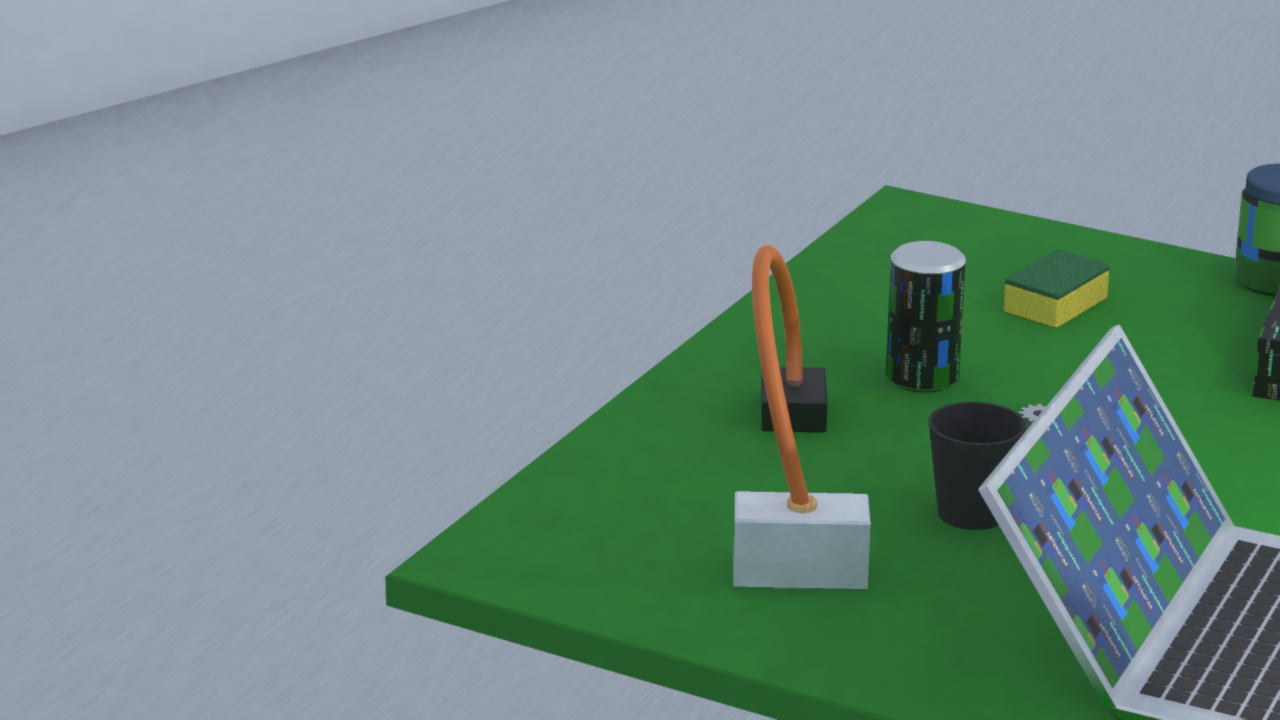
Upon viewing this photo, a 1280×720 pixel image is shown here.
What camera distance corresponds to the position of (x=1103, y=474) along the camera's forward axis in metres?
2.49

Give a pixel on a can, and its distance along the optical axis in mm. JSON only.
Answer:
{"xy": [925, 316], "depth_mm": 2842}

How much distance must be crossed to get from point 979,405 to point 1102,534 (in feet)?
0.80

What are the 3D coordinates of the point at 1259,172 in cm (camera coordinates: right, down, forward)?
(58.8, -17.8, 306.7)

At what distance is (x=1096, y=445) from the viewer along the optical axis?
8.208 feet

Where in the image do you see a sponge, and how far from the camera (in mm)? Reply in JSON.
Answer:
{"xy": [1056, 288], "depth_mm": 3000}

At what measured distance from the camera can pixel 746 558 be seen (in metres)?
2.54

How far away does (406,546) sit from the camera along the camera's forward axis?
4.29m

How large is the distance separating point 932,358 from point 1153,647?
47.9 cm

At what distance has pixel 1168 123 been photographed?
5715mm

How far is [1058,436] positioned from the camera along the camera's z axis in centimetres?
246.1

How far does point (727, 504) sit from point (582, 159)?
2895 millimetres

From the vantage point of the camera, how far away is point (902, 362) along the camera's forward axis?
2.87m

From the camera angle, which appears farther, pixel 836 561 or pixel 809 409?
pixel 809 409

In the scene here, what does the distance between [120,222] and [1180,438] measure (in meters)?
2.96

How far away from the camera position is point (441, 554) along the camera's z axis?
2601 mm

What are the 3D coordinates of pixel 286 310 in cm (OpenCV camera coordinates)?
(-54.3, -7.6, 496.3)

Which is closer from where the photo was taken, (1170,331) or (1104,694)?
(1104,694)

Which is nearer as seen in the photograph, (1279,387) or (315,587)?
(1279,387)
